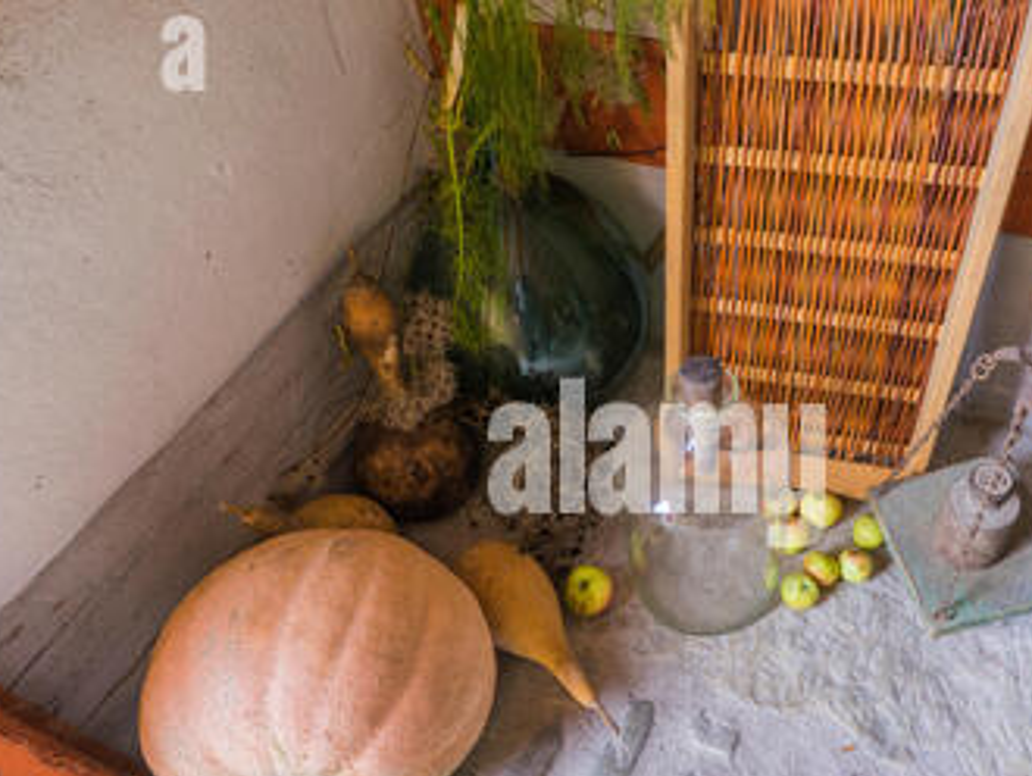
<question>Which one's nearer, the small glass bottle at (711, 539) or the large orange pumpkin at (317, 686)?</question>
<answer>large orange pumpkin</answer>
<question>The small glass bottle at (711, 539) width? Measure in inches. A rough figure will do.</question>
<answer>7</answer>
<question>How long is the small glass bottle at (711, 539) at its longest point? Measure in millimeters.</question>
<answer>382</answer>
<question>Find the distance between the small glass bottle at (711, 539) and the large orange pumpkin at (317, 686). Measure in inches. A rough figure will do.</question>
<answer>24</answer>
